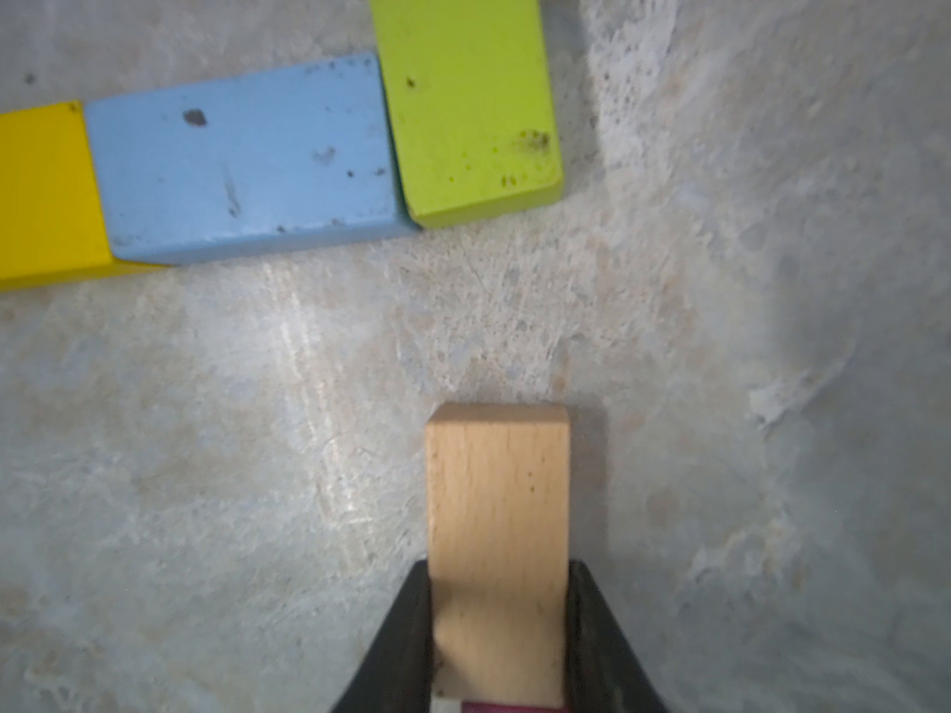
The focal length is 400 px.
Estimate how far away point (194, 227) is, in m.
0.08
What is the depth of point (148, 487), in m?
0.11
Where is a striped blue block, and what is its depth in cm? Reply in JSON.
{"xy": [251, 164], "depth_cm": 7.8}
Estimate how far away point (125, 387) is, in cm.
10.3
